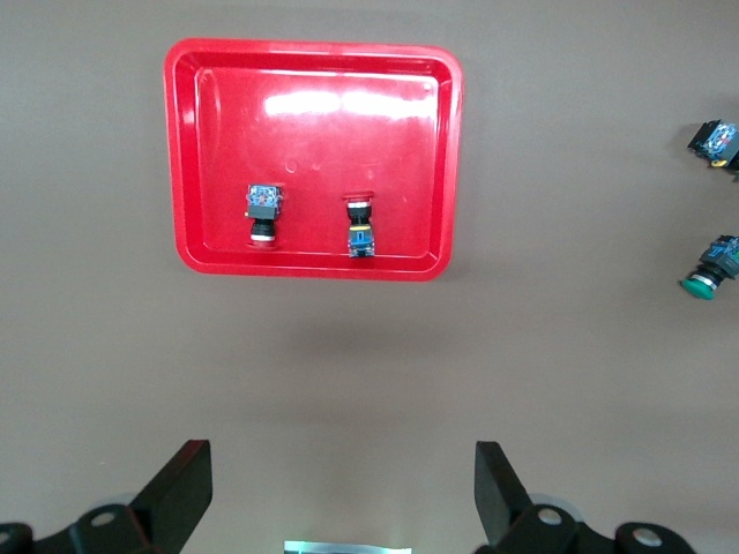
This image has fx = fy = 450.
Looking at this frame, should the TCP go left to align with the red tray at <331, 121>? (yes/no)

yes

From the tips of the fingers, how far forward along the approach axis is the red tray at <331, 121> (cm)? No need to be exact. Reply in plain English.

The axial distance from the jaws to the red tray at <331, 121> is 38 cm.

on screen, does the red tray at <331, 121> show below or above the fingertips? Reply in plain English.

The red tray at <331, 121> appears above the fingertips in the image.

